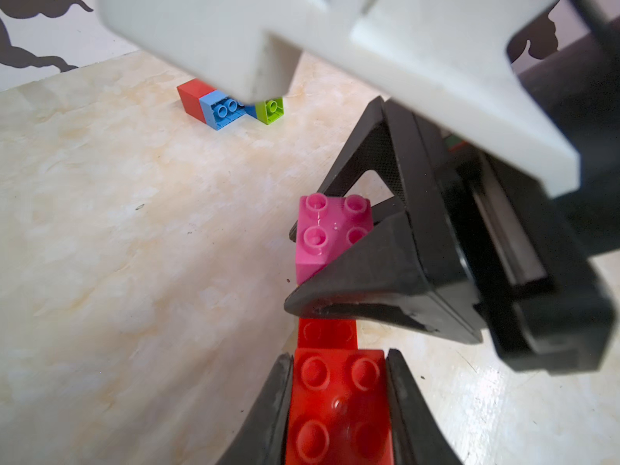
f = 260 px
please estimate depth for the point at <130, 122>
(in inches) 13.1 inches.
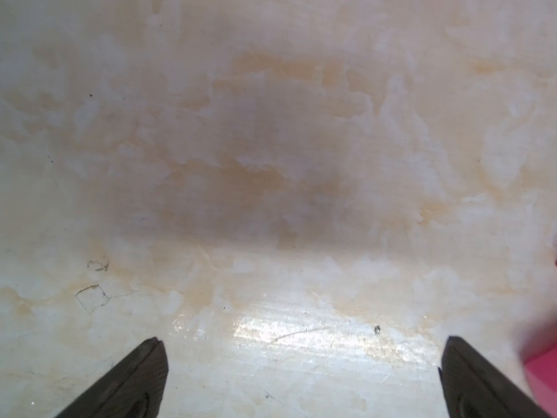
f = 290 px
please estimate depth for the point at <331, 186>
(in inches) 5.7 inches.
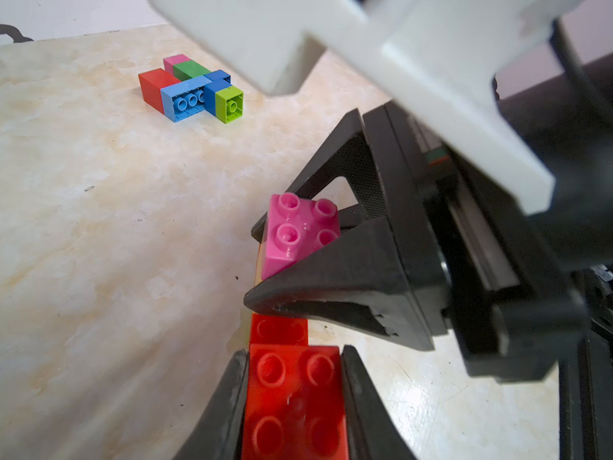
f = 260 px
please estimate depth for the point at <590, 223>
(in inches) 2.9 inches.
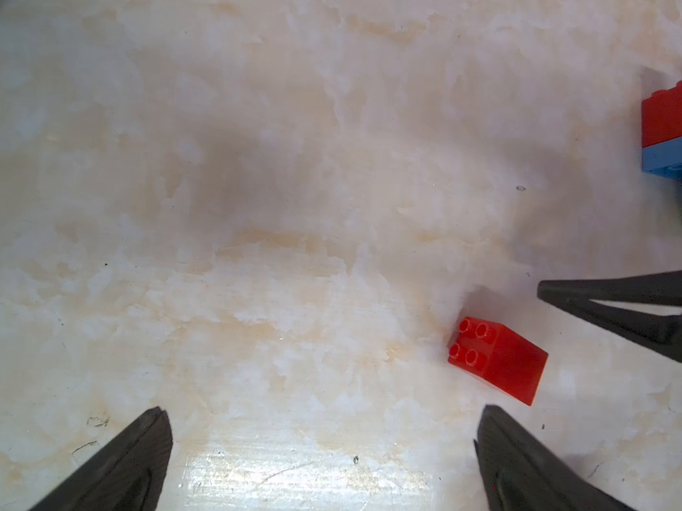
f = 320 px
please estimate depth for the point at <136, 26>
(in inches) 6.8 inches.
